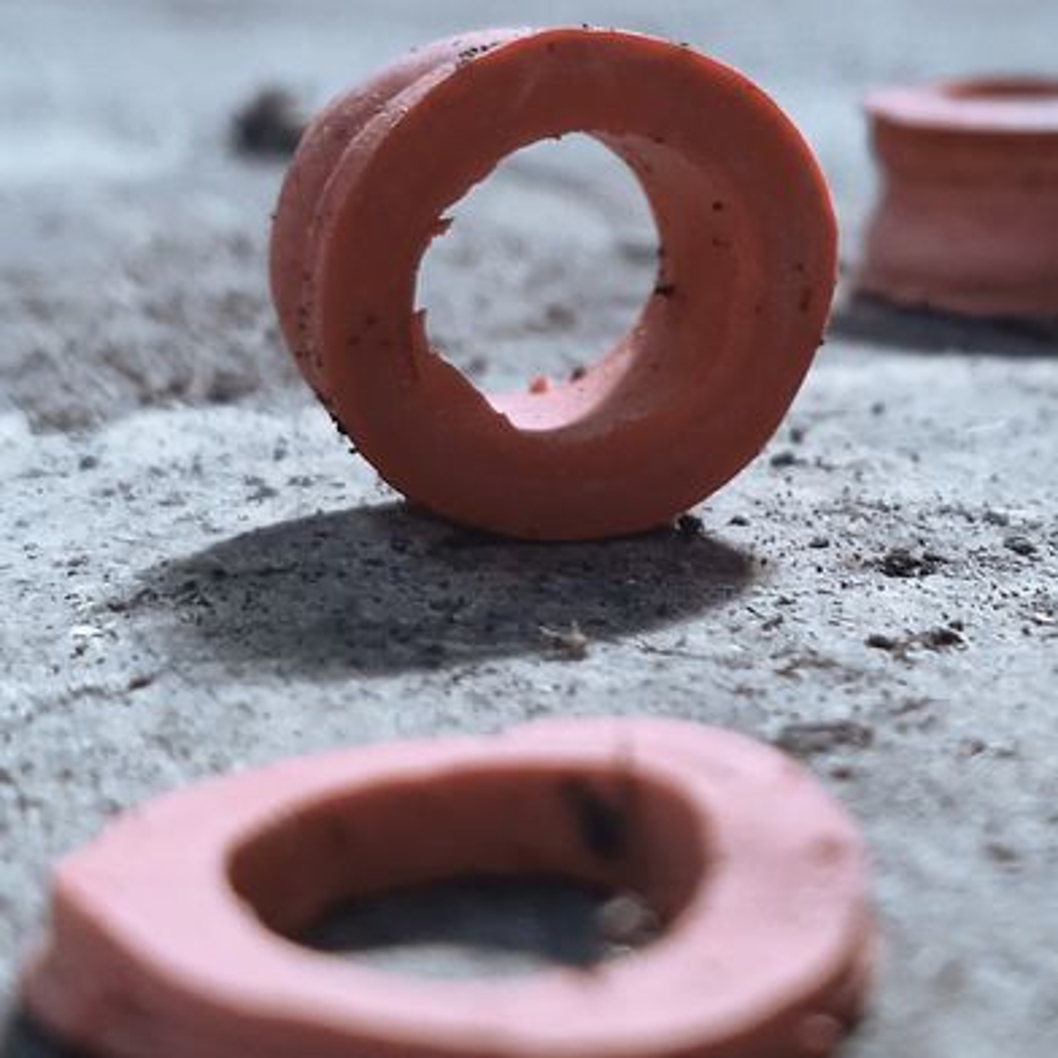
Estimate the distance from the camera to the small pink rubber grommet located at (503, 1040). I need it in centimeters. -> Around 15.1 cm
